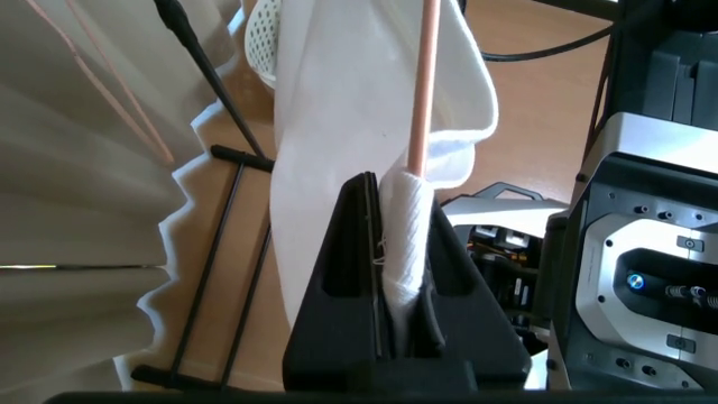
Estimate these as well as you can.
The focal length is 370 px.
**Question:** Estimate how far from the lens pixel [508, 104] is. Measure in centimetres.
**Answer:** Approximately 138.0 cm.

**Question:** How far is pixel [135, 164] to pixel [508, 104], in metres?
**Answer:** Approximately 1.271 m.

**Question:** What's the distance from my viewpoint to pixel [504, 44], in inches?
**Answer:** Approximately 55.9 in.

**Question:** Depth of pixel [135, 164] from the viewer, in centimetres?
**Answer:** Approximately 97.7 cm.

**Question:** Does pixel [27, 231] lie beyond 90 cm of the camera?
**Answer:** No.

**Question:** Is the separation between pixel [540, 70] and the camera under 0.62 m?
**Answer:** No.

